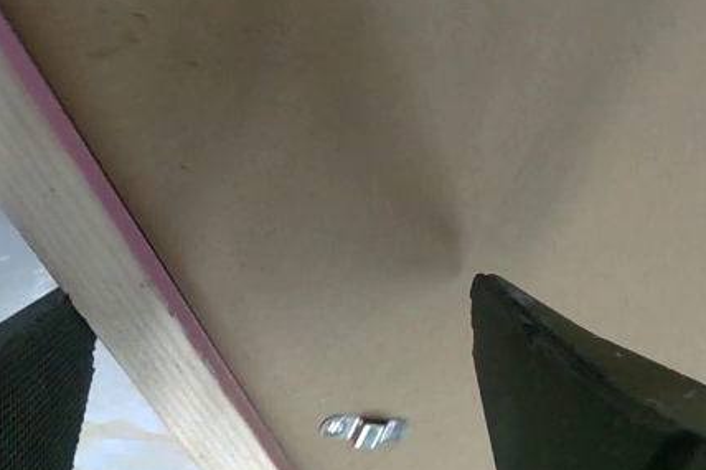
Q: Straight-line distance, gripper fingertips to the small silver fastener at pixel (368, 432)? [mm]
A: From the end effector fingertips to the small silver fastener at pixel (368, 432) it is 57 mm.
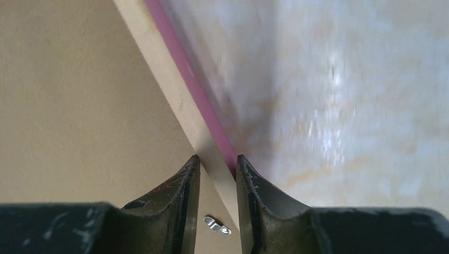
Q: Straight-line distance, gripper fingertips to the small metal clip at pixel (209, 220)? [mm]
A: From the end effector fingertips to the small metal clip at pixel (209, 220) it is 65 mm.
